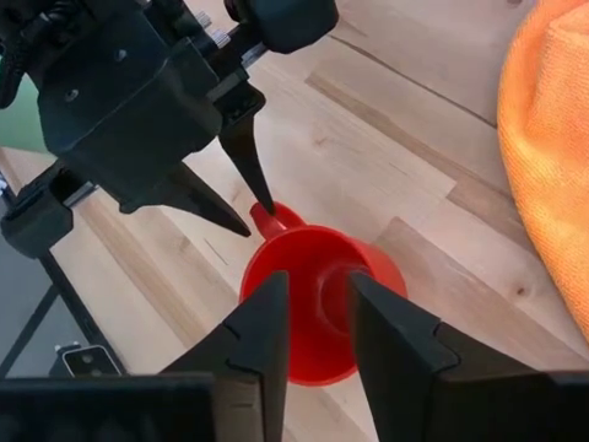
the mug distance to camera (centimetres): 28.5
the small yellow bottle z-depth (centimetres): no small yellow bottle visible
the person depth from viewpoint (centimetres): not in view
